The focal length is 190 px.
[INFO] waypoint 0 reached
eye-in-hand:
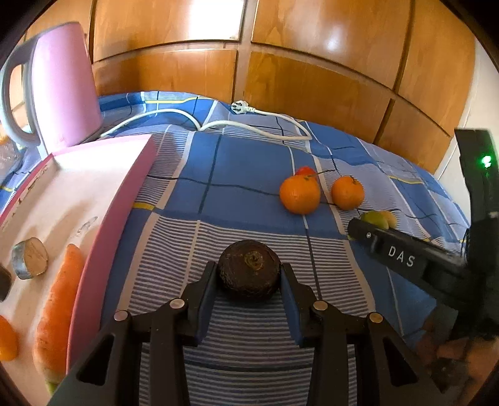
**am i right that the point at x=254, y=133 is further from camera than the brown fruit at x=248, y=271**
Yes.

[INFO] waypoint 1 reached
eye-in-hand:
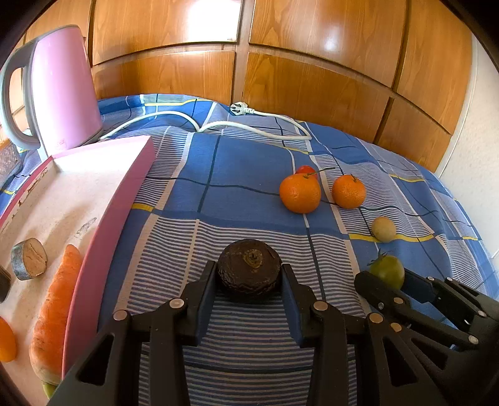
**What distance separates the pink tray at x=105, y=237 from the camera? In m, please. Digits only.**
0.100

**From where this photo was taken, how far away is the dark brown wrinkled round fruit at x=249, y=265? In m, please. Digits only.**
0.108

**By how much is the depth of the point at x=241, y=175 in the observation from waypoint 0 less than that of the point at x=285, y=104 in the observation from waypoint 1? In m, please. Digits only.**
0.169

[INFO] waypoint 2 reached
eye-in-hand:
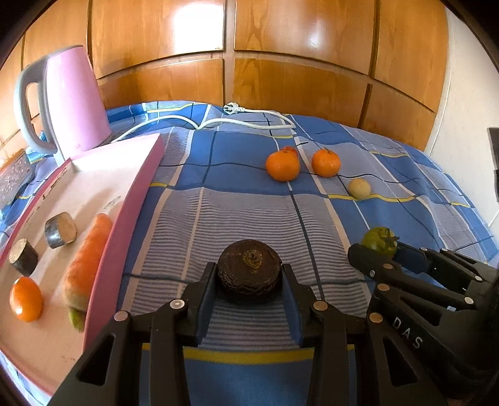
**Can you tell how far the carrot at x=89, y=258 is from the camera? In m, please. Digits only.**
0.092

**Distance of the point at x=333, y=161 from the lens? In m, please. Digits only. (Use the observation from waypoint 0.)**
0.266

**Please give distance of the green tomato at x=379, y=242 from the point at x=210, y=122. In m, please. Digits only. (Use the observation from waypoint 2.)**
0.281

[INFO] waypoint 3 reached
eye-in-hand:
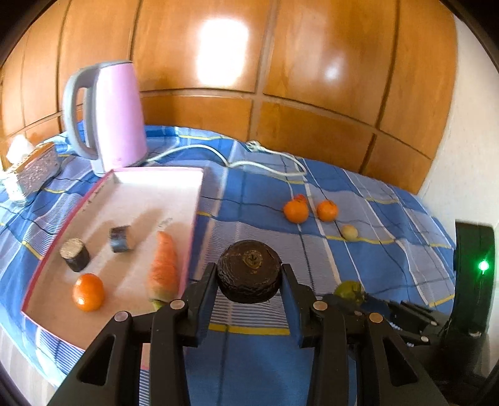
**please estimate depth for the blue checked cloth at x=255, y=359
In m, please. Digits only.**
0.134

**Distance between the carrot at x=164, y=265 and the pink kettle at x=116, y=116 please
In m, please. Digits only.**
0.306

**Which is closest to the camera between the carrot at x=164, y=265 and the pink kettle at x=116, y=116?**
carrot

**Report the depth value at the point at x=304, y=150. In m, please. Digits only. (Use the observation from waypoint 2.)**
0.279

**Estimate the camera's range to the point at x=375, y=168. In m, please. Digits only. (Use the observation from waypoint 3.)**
0.549

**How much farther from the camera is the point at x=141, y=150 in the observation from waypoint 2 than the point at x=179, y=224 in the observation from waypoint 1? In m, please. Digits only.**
0.083

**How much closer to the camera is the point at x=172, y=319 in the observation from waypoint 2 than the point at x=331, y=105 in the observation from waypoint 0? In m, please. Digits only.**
0.294

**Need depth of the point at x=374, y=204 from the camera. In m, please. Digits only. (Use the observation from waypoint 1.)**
0.206

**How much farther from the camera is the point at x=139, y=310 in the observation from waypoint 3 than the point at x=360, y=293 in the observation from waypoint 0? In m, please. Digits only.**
0.023

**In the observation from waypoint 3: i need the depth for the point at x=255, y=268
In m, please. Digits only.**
0.107

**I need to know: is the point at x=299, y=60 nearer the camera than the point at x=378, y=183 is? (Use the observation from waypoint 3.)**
Yes.

